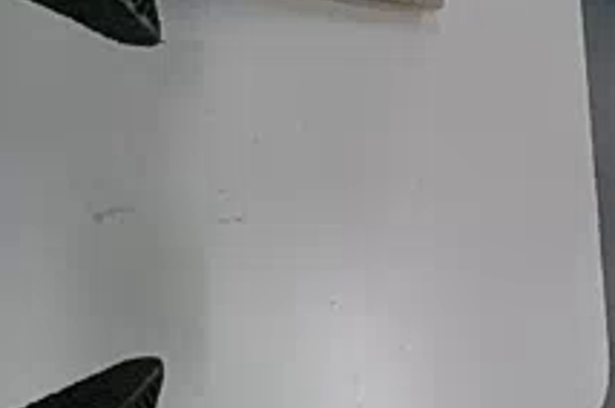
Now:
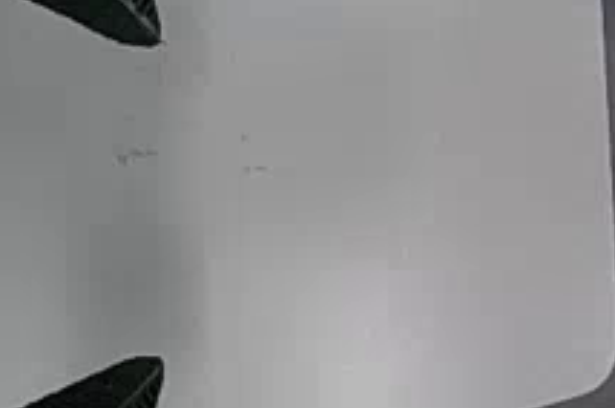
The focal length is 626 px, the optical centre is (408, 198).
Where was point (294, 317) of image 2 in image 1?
[277, 359]
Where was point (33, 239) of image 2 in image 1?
[8, 291]
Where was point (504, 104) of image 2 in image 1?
[488, 137]
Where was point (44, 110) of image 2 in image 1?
[20, 160]
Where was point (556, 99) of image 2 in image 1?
[540, 129]
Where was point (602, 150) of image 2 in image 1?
[587, 179]
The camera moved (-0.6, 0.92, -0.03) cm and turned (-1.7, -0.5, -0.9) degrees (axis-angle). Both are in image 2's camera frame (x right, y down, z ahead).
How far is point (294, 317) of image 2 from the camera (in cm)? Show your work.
Same point in image 1: (277, 359)
Lens distortion: small
Without the rotation = (277, 359) rotated by (1.7, 0.5, 0.9) degrees = (281, 337)
Parallax in y = 337 - 317 = 20 px
Pixels from centre = 337 - 198 = 139 px
Depth = (focal length * move down - pixels from centre * move ahead) / parallax = (626 * 0.92 - 139 * (-0.03)) / 20 = (575.92 - (-4.17)) / 20 = 580.09 / 20 = 29.0 cm
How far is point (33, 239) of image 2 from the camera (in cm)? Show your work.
Same point in image 1: (8, 291)
Lens distortion: small
Without the rotation = (8, 291) rotated by (1.7, 0.5, 0.9) degrees = (16, 265)
Parallax in y = 265 - 239 = 26 px
Pixels from centre = 265 - 198 = 67 px
Depth = (focal length * move down - pixels from centre * move ahead) / parallax = (626 * 0.92 - 67 * (-0.03)) / 26 = (575.92 - (-2.01)) / 26 = 577.93 / 26 = 22.2 cm
